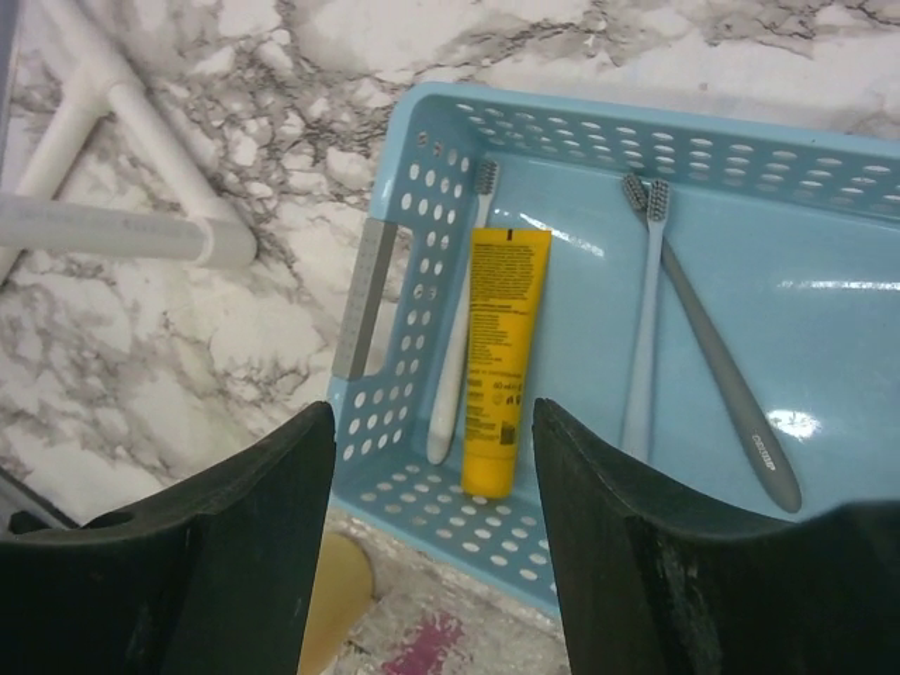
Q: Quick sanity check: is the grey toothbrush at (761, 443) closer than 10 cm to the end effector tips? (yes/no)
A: No.
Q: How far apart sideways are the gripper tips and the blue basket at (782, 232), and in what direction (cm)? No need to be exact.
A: 16 to the right
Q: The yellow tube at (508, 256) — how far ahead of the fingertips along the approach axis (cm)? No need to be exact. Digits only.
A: 16
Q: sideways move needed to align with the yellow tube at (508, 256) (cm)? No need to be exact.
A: 4 to the right
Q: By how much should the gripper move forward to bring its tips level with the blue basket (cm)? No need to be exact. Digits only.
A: 13
